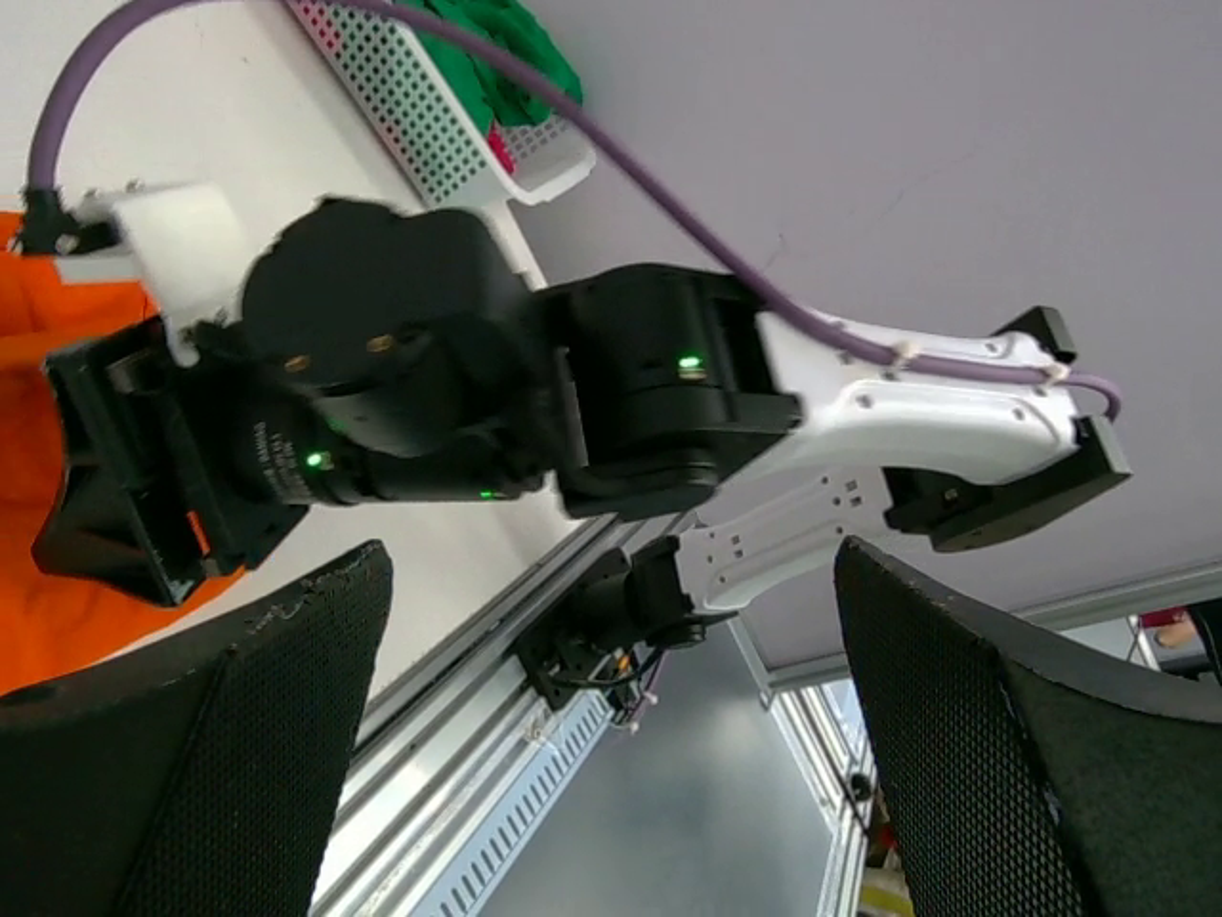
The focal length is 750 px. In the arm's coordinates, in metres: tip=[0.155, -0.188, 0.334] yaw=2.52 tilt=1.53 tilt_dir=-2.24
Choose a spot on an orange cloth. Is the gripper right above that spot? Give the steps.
Orange cloth: at (62, 625)
Where the gripper would land: left of the picture
Error right in the picture ≈ -0.006 m (as if seen from straight overhead; perspective puts the point's pixel right of the landing spot)
Error up in the picture ≈ 0.066 m
Picture right, in the arm's axes = (cos(yaw), sin(yaw)) = (cos(2.52), sin(2.52)) = (-0.813, 0.582)
Picture up, in the arm's axes = (-sin(yaw), cos(yaw)) = (-0.582, -0.813)
Move = error right · picture right + error up · picture up = -0.006 · (-0.813, 0.582) + 0.066 · (-0.582, -0.813) = (-0.034, -0.057) m
Goal = tip + move = (0.155, -0.188) + (-0.034, -0.057) = (0.121, -0.245) m
Distance to move = √((-0.034)² + (-0.057)²) = 0.066 m
Lined up (within 0.02 m)? 0.066 ≥ 0.02, so no
